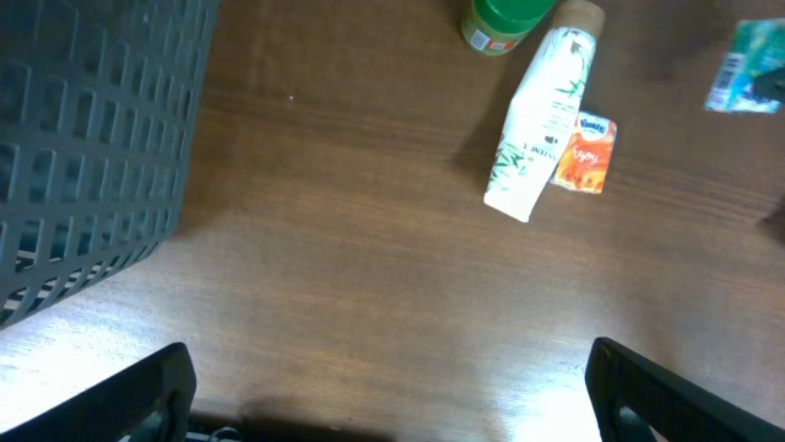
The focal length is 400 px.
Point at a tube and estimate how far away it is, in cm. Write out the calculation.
Position in the image: (548, 93)
Endpoints: (513, 97), (575, 118)
Apparent span = √((575 − 513)² + (118 − 97)²) = 65 px
Physical span ≈ 6.4 cm
Depth = focal length × physical span / apparent span = 400 × 6.4 / 65 = 39.4 cm
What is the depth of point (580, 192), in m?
0.427
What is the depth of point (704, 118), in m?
0.429
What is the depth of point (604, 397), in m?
0.088
